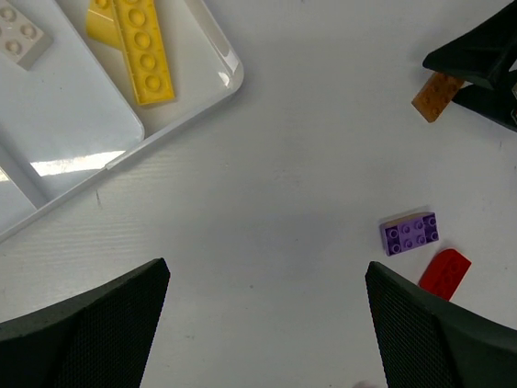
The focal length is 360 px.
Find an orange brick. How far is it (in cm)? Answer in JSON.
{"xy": [443, 86], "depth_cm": 37.3}
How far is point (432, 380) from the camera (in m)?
0.085
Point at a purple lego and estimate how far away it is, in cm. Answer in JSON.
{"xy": [406, 233], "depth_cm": 37.4}
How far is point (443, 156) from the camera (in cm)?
39.5
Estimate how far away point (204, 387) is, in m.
0.358
